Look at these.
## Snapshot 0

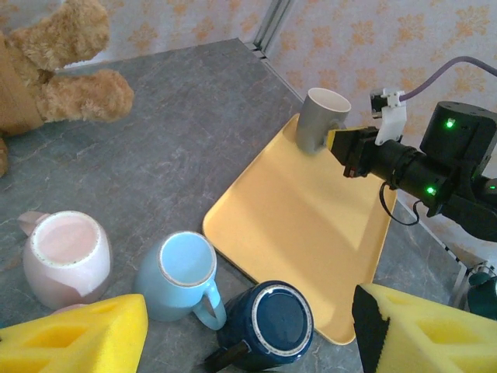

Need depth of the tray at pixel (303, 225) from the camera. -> ~0.503 meters
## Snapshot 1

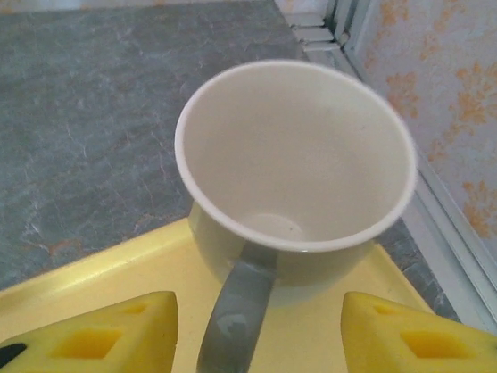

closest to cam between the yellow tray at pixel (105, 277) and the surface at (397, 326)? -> the surface at (397, 326)
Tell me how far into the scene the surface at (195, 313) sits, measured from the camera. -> ~0.180 meters
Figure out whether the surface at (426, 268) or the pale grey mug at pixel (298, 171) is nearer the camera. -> the pale grey mug at pixel (298, 171)
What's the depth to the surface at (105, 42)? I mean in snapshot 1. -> ~0.314 meters
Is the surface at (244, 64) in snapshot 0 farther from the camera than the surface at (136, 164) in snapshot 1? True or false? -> true
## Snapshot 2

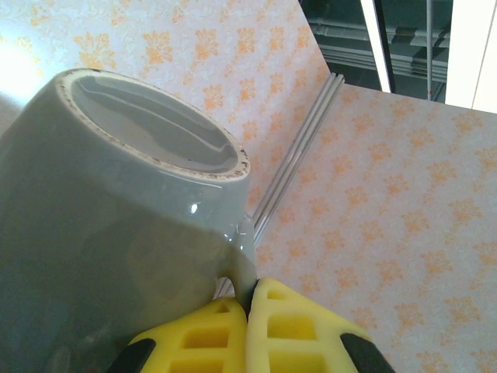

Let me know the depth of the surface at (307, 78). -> ~0.774 meters
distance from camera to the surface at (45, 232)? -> ~0.063 meters
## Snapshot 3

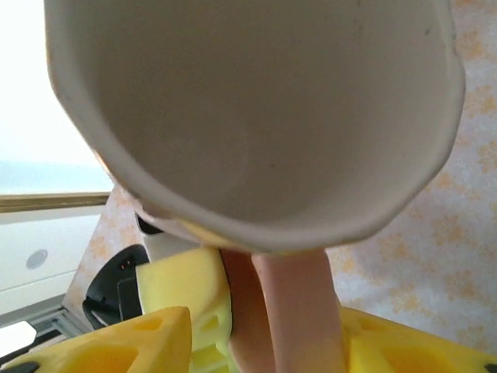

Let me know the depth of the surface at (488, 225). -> ~0.595 meters
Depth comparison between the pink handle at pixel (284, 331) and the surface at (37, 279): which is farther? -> the surface at (37, 279)
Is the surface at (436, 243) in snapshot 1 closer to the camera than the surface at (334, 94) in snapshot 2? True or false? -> true
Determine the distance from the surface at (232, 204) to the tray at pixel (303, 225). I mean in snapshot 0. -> ~0.126 meters
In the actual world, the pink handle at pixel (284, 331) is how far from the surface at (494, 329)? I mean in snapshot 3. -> ~0.687 meters
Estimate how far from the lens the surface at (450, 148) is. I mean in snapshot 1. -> ~0.291 meters
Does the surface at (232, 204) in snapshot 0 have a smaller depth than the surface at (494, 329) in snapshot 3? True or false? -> true
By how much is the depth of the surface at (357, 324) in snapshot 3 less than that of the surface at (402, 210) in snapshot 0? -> 0.554 meters
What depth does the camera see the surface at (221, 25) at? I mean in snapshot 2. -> ~0.528 meters
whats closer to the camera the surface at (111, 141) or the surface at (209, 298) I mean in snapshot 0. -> the surface at (209, 298)
